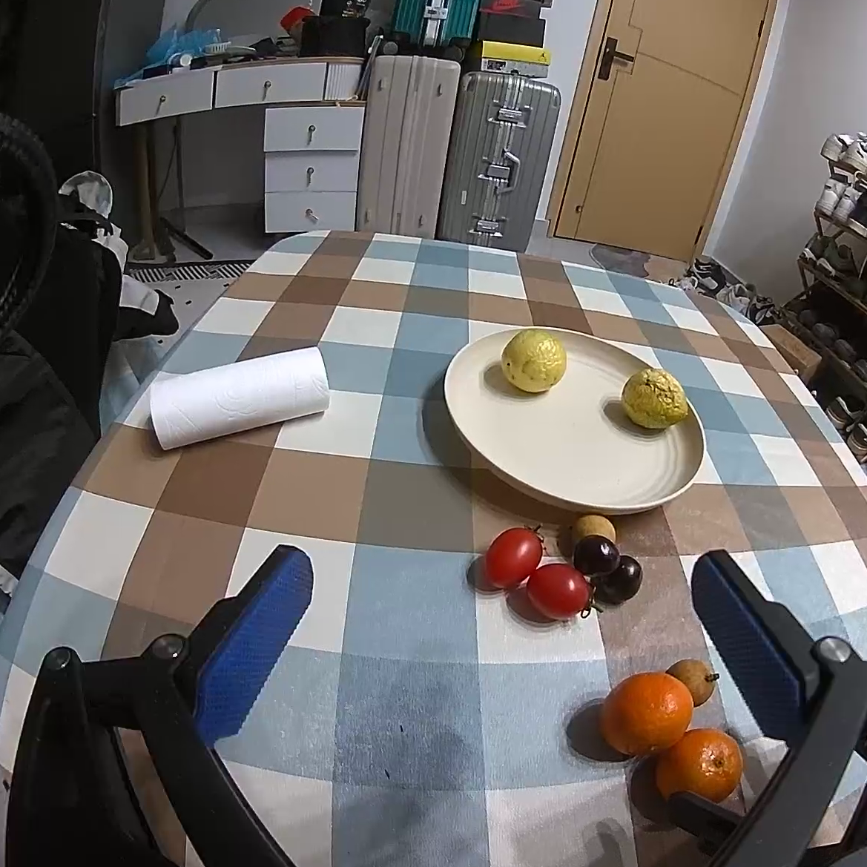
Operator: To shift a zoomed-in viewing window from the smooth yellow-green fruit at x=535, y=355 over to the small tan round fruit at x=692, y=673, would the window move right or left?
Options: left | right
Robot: right
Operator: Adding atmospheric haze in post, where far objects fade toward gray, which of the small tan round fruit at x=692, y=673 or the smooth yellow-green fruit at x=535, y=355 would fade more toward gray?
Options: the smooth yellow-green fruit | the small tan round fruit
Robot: the smooth yellow-green fruit
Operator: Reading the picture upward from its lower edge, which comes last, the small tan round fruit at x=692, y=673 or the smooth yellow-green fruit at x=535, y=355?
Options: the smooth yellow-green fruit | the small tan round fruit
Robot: the smooth yellow-green fruit
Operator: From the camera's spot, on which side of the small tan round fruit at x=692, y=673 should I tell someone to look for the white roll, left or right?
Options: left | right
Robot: left
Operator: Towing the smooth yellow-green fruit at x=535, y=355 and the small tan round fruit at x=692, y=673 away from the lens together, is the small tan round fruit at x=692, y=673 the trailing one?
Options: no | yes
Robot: yes
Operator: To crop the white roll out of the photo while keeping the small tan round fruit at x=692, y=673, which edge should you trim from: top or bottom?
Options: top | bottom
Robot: top
